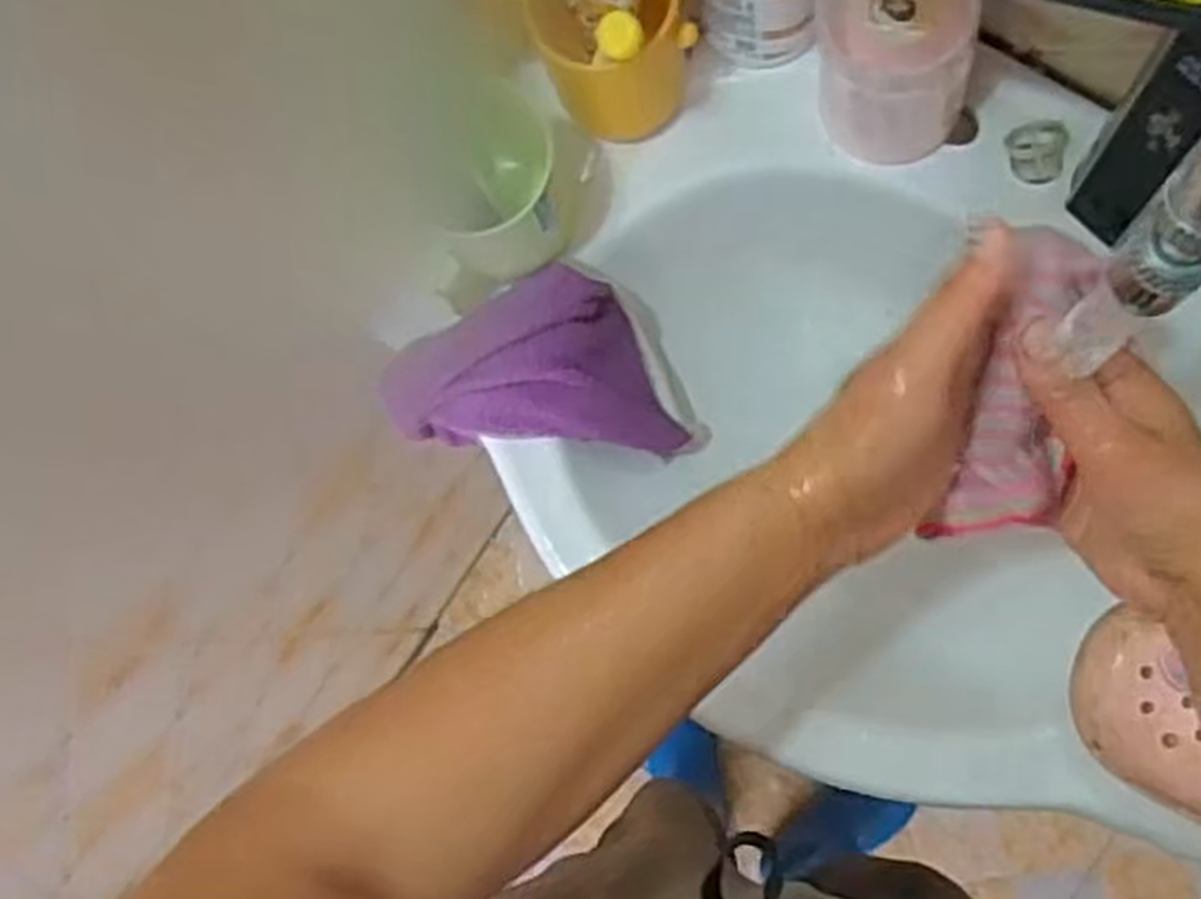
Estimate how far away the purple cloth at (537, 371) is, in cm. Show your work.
Opposite edges: (386, 407), (689, 427)
Physical span ≈ 18.8 cm
Span in the image = √((689 − 386)² + (427 − 407)²) = 304 px
Focal length ≈ 1100 px
Depth = focal length × physical span / span in the image = 1100 × 18.8 / 304 = 68.0 cm
